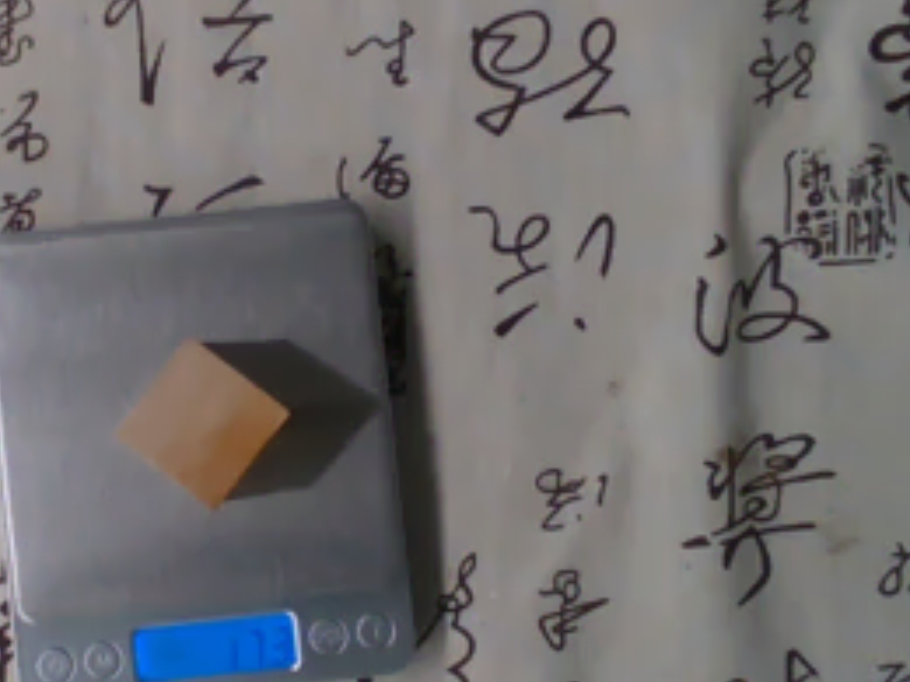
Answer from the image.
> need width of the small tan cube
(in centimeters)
3.1 cm
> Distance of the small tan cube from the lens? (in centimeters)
37.7 cm
